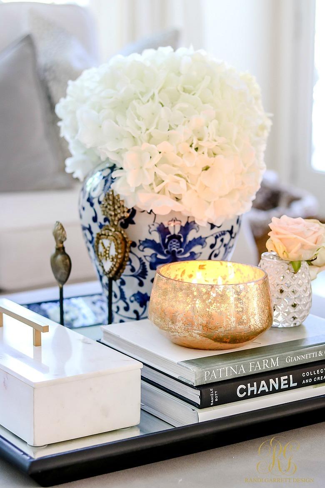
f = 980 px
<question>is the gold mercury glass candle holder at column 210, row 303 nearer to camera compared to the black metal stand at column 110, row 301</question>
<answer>Yes.</answer>
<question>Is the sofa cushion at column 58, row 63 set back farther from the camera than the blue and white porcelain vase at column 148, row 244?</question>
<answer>Yes.</answer>
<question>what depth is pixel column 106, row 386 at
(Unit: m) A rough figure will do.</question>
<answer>1.12 metres.</answer>
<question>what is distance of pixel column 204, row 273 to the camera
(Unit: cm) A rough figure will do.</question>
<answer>129 centimetres.</answer>
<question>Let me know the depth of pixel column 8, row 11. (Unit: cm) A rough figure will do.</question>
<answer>272 centimetres.</answer>
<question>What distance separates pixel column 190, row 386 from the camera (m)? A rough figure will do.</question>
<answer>1.14 metres.</answer>
